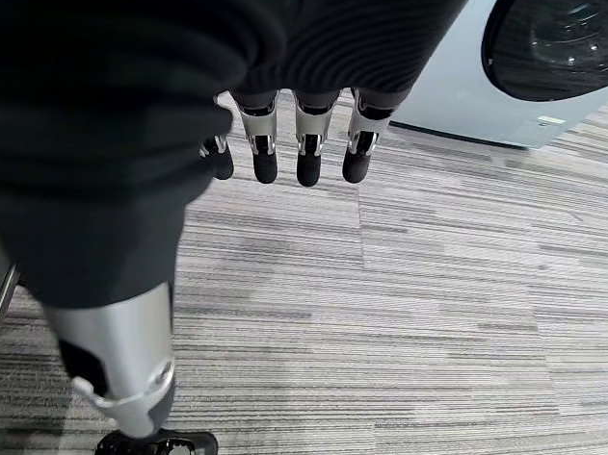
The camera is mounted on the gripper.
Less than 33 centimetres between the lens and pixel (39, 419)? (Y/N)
N.

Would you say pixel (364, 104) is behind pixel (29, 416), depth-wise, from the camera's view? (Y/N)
N.

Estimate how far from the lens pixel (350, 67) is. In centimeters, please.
7.7

